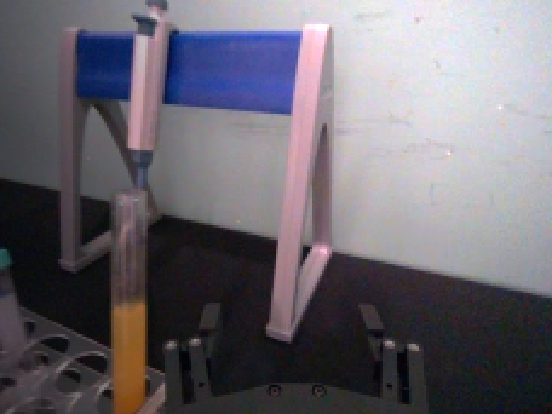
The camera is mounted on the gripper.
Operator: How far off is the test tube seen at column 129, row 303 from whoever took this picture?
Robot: Around 188 millimetres
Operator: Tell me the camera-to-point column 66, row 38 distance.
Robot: Around 362 millimetres
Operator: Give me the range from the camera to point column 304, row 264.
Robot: Around 416 millimetres
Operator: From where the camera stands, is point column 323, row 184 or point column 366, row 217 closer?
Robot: Point column 323, row 184
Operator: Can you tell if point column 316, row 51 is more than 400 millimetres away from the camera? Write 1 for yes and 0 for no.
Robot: 0
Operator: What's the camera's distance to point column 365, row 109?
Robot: Around 386 millimetres
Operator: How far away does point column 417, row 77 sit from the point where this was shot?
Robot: Around 355 millimetres
